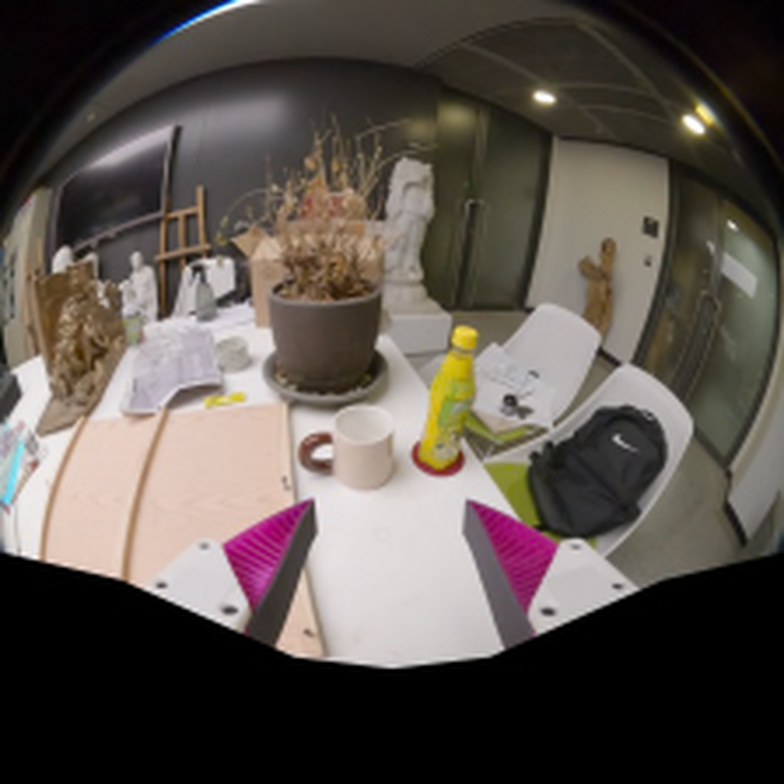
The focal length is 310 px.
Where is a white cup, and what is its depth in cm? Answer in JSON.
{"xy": [362, 449], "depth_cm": 39.1}
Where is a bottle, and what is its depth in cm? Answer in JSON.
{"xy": [453, 390], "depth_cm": 39.4}
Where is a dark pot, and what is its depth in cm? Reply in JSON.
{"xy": [320, 348], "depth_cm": 52.8}
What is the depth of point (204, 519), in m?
0.34
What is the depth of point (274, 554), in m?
0.10
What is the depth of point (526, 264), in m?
3.47
